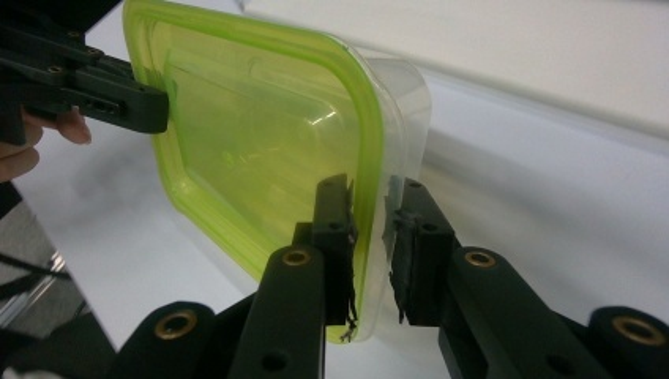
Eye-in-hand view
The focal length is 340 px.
So how far away from us is the spot at (518, 218) in this picture?
Answer: The depth is 6.6 inches.
From where this photo was taken, how far away is the spot at (666, 261)?
Answer: That's 5.6 inches.
Given the spot at (414, 310) and the spot at (589, 256), return the one farther from the camera.
Answer: The spot at (589, 256) is farther.
Kindly provide the distance between the spot at (414, 310) and the spot at (226, 270).
Answer: That's roughly 6.1 inches.
Please compare the spot at (93, 142) and the spot at (622, 160) and say which is nearer to the camera.
Answer: Closer: the spot at (622, 160)
